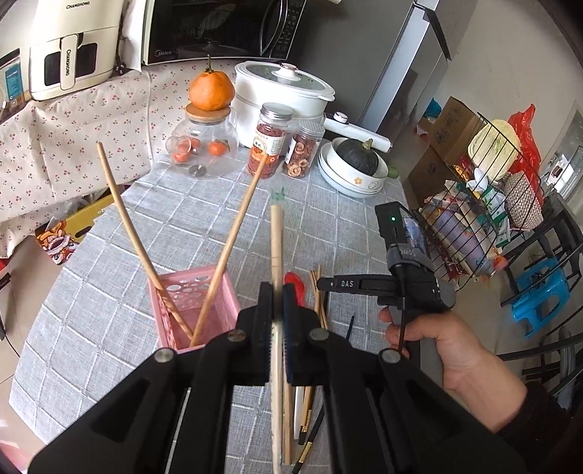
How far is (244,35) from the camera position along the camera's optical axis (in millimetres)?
429

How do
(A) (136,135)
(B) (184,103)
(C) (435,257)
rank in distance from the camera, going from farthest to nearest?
(C) (435,257), (B) (184,103), (A) (136,135)

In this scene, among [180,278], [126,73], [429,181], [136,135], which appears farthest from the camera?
[429,181]

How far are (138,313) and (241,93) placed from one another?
0.443m

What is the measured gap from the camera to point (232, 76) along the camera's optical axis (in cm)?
54.3

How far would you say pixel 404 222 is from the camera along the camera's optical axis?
0.718 ft

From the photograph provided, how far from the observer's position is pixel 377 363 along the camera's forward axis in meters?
0.064

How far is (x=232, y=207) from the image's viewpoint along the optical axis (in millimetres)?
388

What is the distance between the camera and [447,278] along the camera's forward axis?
0.580 meters

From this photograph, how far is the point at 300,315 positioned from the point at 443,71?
1.460m

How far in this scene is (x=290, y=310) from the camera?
9.1 centimetres

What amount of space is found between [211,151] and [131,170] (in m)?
0.279

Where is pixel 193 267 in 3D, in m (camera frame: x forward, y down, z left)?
(0.301, 0.042, 0.135)

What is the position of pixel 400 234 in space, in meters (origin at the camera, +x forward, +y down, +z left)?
(0.214, -0.002, -0.109)

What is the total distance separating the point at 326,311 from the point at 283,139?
0.305 metres

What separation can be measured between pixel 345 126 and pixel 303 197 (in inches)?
8.99

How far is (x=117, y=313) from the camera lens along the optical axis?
22.2 centimetres

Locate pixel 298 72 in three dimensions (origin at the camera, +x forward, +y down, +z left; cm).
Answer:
(49.4, -42.7, -2.6)

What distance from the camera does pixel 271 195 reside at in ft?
1.418

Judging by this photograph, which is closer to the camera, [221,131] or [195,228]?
[195,228]

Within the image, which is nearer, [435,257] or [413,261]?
[413,261]

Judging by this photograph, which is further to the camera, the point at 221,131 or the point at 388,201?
the point at 388,201

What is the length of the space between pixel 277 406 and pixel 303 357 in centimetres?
7.9
